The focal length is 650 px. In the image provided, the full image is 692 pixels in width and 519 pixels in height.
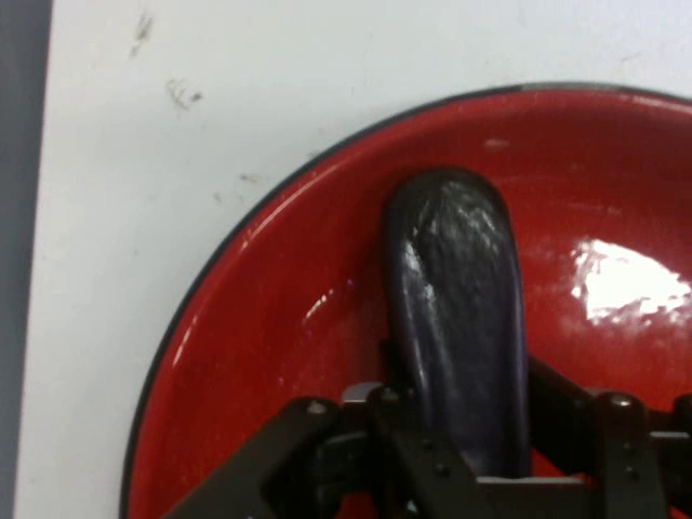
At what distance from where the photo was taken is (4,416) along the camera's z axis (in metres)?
0.25

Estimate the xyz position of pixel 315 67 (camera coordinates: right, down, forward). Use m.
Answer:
(-0.012, -0.074, 0.252)

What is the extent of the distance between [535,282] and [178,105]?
150 mm

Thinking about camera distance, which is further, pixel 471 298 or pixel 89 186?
pixel 89 186

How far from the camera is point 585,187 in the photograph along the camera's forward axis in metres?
0.22

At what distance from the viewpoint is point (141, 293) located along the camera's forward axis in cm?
23.9

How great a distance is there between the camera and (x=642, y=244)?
0.22 m

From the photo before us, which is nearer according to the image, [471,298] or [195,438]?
[471,298]

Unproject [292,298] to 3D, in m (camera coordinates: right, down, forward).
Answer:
(-0.018, 0.013, 0.215)

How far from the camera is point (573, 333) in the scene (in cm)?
21.3

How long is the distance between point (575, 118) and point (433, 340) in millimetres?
85

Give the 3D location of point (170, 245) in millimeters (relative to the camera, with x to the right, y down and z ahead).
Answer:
(-65, -5, 242)

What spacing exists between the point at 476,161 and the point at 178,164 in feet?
0.37

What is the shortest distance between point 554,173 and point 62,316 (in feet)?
0.59

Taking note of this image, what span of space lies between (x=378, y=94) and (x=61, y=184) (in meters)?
0.13

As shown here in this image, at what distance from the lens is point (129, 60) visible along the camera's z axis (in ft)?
0.86

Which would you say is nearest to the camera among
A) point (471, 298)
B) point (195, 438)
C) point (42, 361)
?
point (471, 298)

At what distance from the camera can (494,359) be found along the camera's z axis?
15.9cm

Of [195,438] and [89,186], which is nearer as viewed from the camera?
[195,438]

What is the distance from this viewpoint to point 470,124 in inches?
7.77

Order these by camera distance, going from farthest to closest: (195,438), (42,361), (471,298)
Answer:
(42,361) → (195,438) → (471,298)

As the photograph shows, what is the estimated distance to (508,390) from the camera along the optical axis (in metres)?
0.16

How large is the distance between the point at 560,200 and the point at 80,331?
17.5 cm
